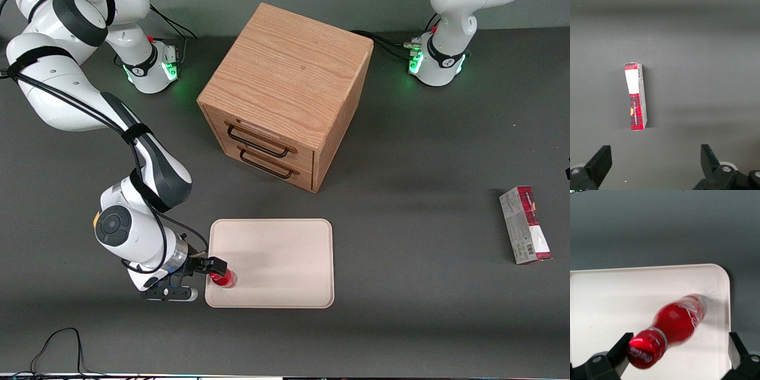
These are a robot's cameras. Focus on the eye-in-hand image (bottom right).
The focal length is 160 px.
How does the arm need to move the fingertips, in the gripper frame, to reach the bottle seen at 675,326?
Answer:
Should be 4 millimeters left, 10 millimeters up and 0 millimeters forward.
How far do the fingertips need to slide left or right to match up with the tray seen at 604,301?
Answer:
It's 178 millimeters left.
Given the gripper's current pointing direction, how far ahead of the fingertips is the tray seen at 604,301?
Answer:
The tray seen at 604,301 is 192 millimeters ahead.
